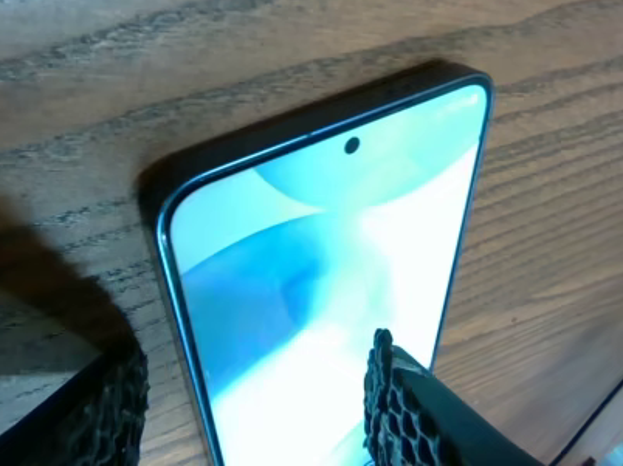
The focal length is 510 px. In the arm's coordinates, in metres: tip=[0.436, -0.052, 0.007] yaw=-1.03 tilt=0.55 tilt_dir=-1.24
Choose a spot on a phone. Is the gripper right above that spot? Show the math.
Phone: pixel (306, 211)
Spot straight below the gripper: (238, 335)
Gap right in the picture ≈ 0.014 m
Gap up in the picture ≈ 0.025 m
Picture right, in the arm's axes = (cos(yaw), sin(yaw)) = (cos(-1.03), sin(-1.03)) = (0.515, -0.857)
Picture up, in the arm's axes = (-sin(yaw), cos(yaw)) = (0.857, 0.515)
Move = gap right × picture right + gap up × picture up = 0.014 × (0.515, -0.857) + 0.025 × (0.857, 0.515) = (0.029, 0.001) m
Goal = tip + move = (0.436, -0.052) + (0.029, 0.001) = (0.465, -0.051) m
Length of the move = √(0.029² + 0.001²) = 0.029 m
Lined up (within 0.02 m)? 0.029 ≥ 0.02, so no
